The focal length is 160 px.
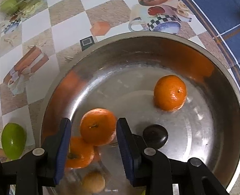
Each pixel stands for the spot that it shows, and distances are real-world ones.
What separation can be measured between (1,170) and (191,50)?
19.2cm

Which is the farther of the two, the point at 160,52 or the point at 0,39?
the point at 0,39

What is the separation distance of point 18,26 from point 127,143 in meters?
0.318

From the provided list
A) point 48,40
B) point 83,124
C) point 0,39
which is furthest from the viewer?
point 0,39

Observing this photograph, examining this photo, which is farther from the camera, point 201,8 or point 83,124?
point 201,8

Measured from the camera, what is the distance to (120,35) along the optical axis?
17.0 centimetres

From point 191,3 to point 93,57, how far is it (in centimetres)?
18.2

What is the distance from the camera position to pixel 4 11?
24.2 centimetres

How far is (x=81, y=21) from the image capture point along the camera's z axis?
0.223m

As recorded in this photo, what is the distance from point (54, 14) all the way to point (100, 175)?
27.2 cm

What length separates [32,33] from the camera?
0.238 meters

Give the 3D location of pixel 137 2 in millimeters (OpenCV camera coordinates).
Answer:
(34, -148, 216)

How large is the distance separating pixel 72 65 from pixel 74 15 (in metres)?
0.117

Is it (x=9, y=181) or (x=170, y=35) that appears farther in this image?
(x=170, y=35)

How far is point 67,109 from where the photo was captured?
0.184 m

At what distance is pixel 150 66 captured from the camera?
186 mm

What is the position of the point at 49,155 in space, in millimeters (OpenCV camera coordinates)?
(-37, 33, 76)

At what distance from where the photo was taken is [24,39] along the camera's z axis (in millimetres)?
238

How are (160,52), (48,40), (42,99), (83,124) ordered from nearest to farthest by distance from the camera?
(83,124)
(160,52)
(42,99)
(48,40)

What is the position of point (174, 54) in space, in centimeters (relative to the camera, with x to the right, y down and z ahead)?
(6.5, -4.8, 17.0)

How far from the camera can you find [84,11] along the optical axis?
0.228 m

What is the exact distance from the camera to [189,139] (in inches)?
6.46

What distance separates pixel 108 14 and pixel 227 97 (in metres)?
0.201
